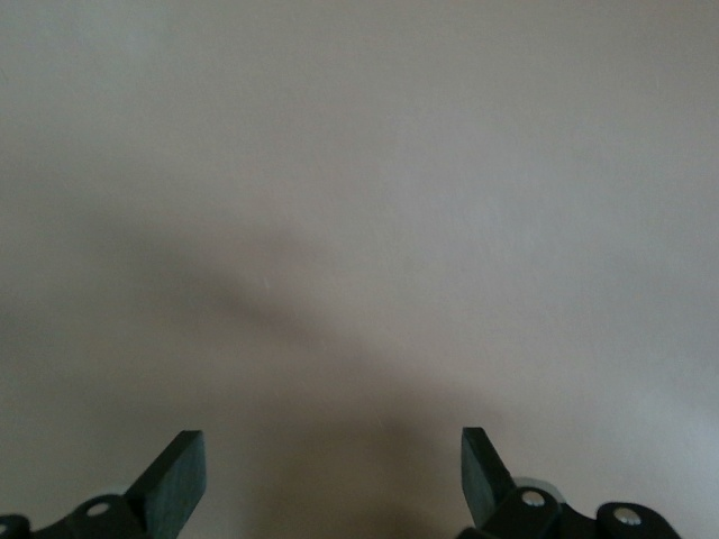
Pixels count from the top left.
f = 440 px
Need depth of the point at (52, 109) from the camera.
29.1 cm
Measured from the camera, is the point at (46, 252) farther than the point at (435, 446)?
No
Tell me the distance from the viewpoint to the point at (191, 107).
29.8 cm
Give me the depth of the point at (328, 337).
33.3 cm
